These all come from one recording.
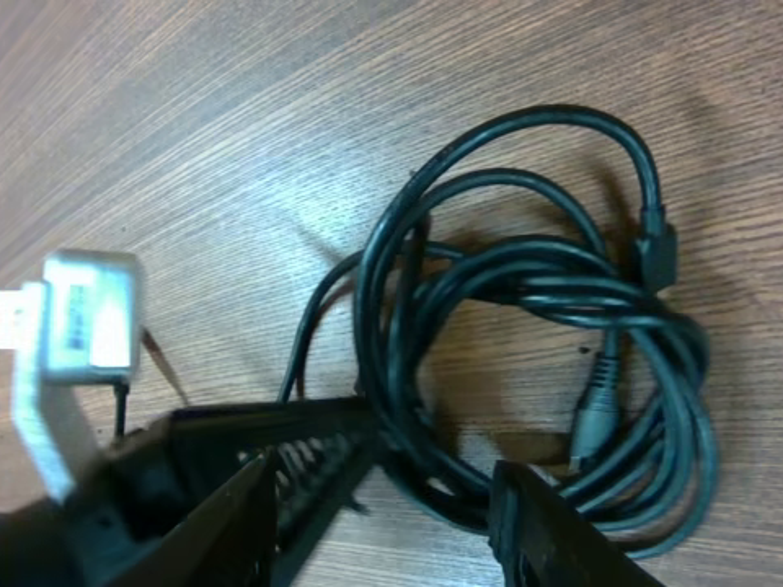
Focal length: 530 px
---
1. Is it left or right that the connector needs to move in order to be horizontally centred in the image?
Left
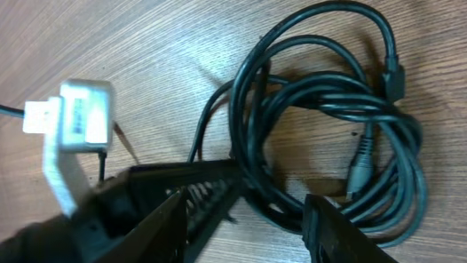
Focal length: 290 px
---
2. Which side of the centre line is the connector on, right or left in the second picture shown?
Right
